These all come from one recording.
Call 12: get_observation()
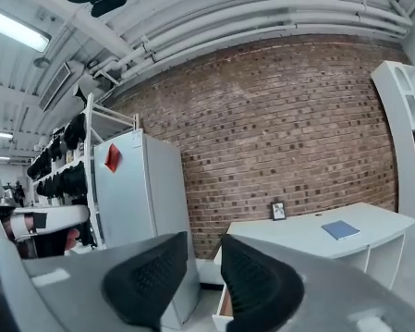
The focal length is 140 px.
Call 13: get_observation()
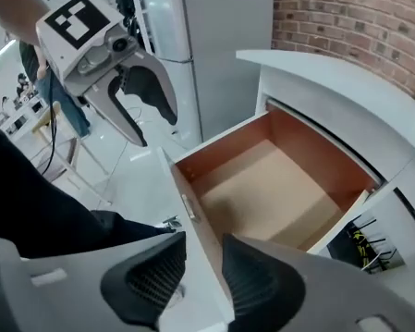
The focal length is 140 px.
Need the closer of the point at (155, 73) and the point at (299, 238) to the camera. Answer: The point at (155, 73), I think.
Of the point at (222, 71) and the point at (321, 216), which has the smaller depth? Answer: Pretty sure it's the point at (321, 216).
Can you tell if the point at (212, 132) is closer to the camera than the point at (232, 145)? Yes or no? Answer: no
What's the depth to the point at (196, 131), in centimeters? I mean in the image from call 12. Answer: Its depth is about 127.1 centimetres.
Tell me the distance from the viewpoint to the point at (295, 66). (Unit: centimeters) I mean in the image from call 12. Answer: I'd say 100.8 centimetres.
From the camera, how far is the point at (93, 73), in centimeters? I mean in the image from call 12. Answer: I'd estimate 123.1 centimetres.
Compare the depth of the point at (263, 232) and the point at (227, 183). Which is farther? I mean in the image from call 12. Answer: the point at (227, 183)
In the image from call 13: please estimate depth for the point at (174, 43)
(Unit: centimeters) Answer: Somewhere near 43.9 centimetres.
